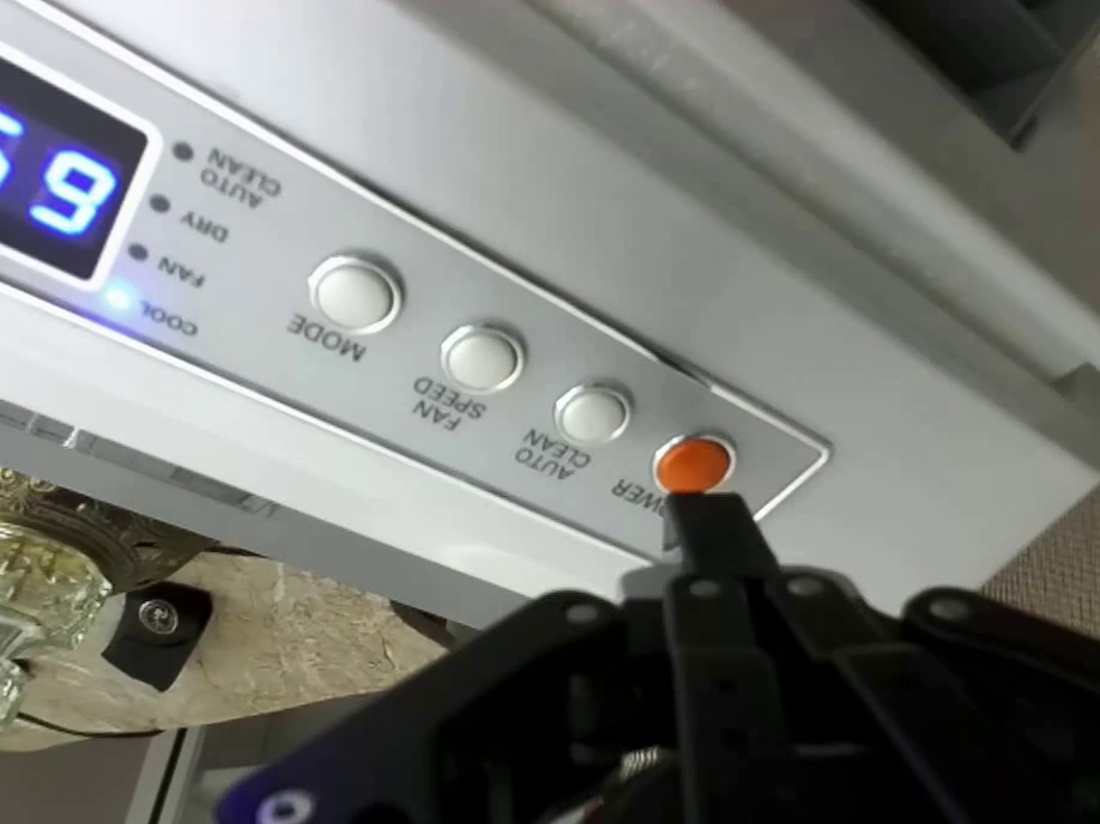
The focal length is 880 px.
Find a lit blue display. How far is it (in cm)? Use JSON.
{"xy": [7, 165], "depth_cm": 13.5}
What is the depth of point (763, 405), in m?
0.18
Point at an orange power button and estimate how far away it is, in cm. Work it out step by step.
Location: (693, 461)
Edge pixels: (652, 464), (733, 464)
Apparent size = 733 − 652 = 81 px
True size ≈ 1.8 cm
Depth = focal length × true size / apparent size = 880 × 1.8 / 81 = 19.6 cm
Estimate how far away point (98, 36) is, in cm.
12.5
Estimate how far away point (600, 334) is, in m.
0.17
